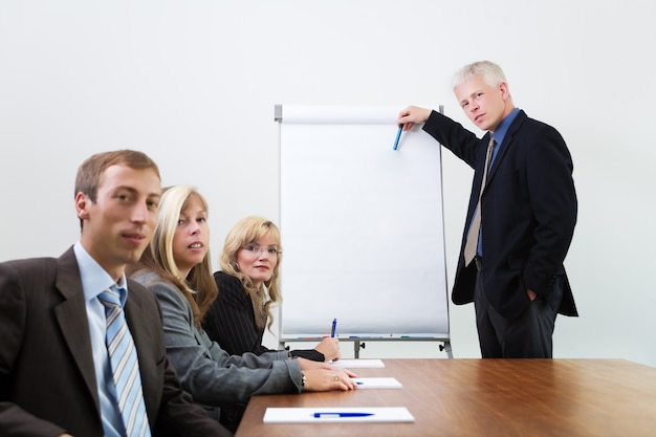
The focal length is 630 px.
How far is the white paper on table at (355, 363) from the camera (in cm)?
205.3
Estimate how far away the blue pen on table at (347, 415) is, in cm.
123.0
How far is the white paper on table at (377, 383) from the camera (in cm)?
162.3
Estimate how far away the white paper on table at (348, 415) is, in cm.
124.0
